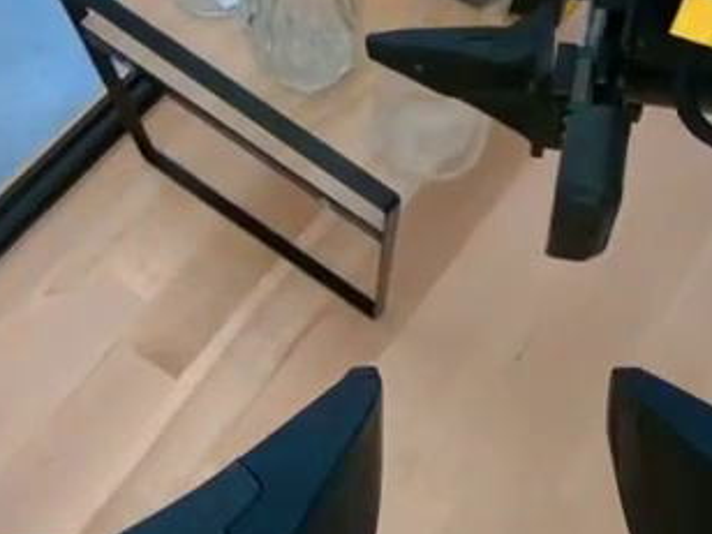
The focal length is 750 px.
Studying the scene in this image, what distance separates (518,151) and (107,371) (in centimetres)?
31.8

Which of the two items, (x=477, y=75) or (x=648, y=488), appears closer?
(x=648, y=488)

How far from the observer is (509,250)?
0.516 m

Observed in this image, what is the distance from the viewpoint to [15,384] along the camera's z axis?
1.575ft

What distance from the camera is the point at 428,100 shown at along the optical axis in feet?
1.233

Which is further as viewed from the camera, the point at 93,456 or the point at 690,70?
the point at 93,456

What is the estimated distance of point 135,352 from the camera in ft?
1.601

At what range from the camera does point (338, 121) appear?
381mm

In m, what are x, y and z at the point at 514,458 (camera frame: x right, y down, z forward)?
(0.101, 0.122, 0.468)

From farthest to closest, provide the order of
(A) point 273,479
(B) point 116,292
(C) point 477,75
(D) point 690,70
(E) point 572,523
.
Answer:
1. (B) point 116,292
2. (E) point 572,523
3. (C) point 477,75
4. (D) point 690,70
5. (A) point 273,479

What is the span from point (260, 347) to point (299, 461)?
420mm

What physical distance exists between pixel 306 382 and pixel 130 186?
0.602 ft

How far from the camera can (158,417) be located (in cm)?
47.4

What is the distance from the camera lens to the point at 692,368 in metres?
0.488

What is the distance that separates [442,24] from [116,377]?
0.309 metres

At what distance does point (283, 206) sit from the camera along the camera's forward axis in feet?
1.721

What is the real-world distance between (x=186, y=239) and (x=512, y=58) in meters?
0.308

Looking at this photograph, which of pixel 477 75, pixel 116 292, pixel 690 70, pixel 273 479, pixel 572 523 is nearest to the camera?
pixel 273 479

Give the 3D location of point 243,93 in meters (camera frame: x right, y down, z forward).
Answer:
(-0.050, -0.080, 0.350)

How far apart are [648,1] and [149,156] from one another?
0.371 m

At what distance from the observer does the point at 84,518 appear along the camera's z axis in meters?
0.454

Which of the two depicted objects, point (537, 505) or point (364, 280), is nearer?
point (537, 505)

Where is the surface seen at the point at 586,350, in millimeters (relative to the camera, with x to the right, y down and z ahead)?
(155, 56, 492)
